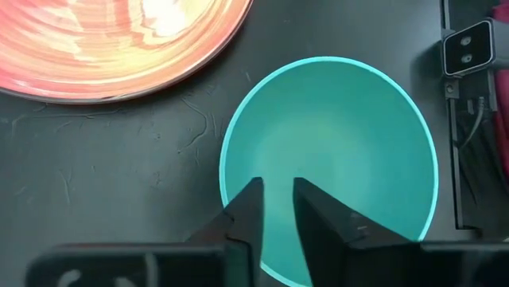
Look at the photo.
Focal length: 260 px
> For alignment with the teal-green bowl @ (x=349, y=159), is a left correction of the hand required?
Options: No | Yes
No
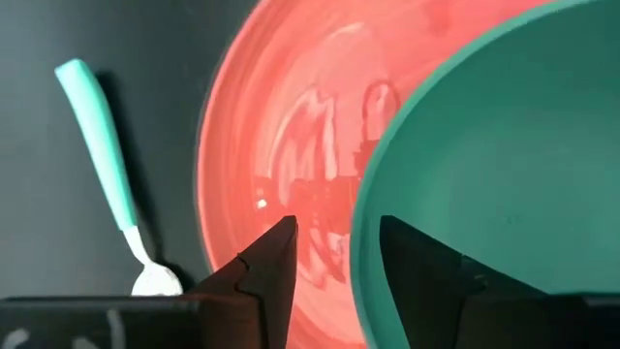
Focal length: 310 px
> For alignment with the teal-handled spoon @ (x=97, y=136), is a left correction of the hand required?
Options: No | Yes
Yes
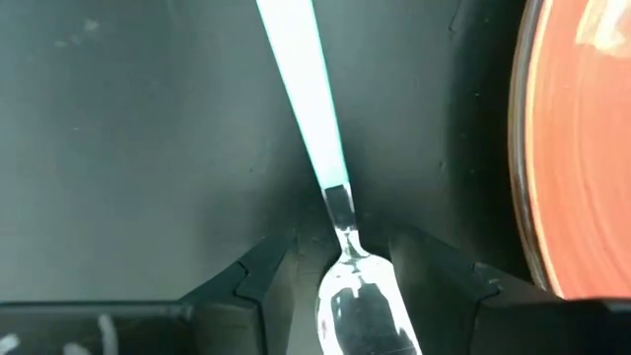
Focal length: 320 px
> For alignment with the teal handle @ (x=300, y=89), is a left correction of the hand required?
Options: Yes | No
Yes
